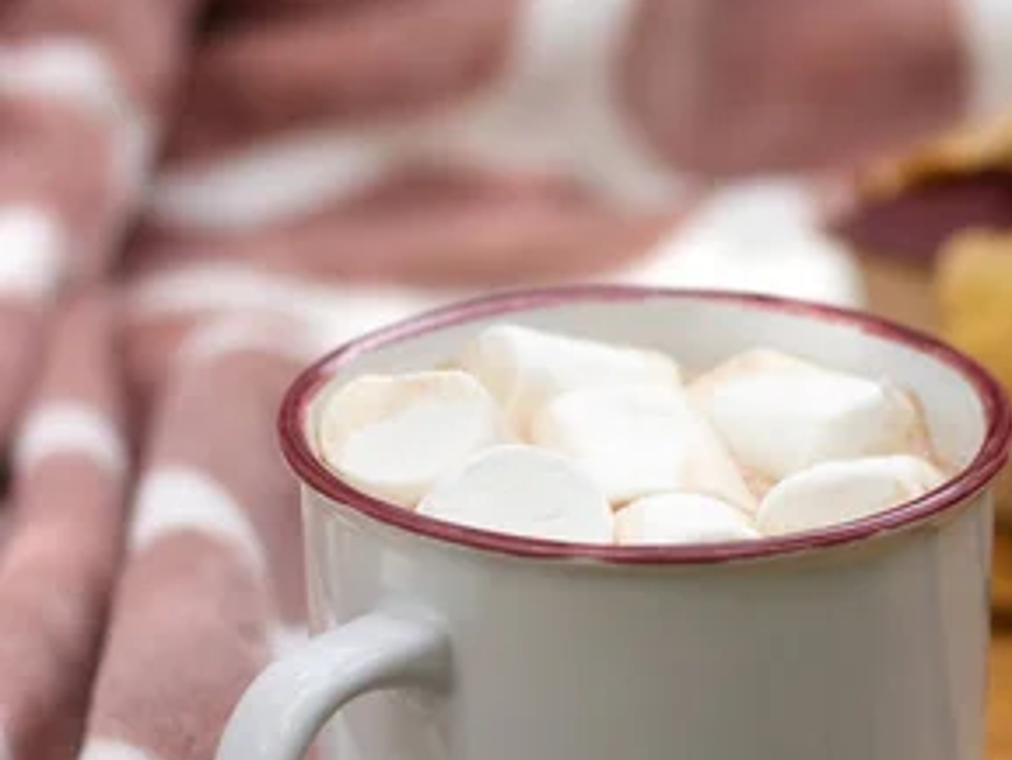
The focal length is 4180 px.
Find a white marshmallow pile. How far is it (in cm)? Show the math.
Pixel: (625, 446)
Edges: (316, 432), (947, 474)
Apparent span = √((947 − 316)² + (474 − 432)²) = 632 px
Physical span ≈ 7.4 cm
Distance from the camera = focal length × physical span / apparent span = 4180 × 7.4 / 632 = 48.9 cm
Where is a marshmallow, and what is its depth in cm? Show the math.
Pixel: (803, 415)
Edges: (695, 401), (926, 436)
Apparent span = √((926 − 695)² + (436 − 401)²) = 234 px
Physical span ≈ 2.8 cm
Distance from the camera = focal length × physical span / apparent span = 4180 × 2.8 / 234 = 50.0 cm
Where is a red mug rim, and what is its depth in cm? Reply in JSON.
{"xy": [642, 558], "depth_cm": 45.8}
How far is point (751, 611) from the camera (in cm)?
46.3
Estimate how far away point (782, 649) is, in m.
0.47
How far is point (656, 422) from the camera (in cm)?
49.3
